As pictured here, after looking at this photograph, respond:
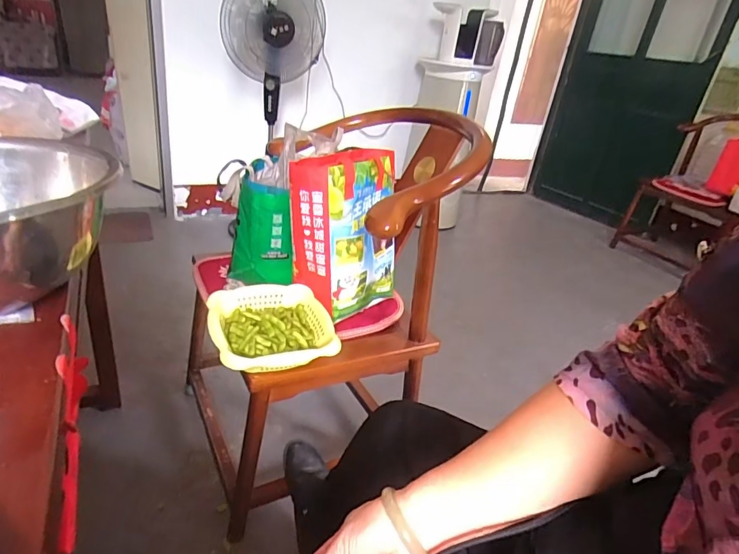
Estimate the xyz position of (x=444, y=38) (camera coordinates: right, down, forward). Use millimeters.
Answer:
(362, -1161, 2255)

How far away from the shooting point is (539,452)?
1.214ft

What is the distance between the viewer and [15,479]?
229mm

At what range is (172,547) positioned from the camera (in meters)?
0.916

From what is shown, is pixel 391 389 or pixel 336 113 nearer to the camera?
pixel 391 389

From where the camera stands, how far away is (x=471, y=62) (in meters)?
2.414

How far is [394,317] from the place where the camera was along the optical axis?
3.236 feet

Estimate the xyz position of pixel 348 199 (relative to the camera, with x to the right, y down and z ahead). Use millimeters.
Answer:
(-40, -143, 846)

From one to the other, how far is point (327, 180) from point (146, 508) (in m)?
0.796

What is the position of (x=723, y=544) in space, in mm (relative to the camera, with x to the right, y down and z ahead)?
(165, 125, 223)

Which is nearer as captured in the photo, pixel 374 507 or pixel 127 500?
pixel 374 507

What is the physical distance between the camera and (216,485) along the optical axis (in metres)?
1.040

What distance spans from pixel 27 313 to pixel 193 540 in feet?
2.584

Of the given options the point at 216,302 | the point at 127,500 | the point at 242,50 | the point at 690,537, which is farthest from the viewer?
the point at 242,50

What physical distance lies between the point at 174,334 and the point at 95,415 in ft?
1.231

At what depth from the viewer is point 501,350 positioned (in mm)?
1639

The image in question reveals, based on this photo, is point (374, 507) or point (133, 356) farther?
point (133, 356)

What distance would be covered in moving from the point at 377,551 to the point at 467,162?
0.636 metres

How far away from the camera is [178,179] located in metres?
2.507

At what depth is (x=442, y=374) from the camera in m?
1.502

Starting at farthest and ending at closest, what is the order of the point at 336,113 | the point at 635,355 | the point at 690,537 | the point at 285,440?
the point at 336,113 → the point at 285,440 → the point at 635,355 → the point at 690,537

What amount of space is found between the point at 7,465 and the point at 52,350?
10.0cm

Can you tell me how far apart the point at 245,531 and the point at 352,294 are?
54.9 cm
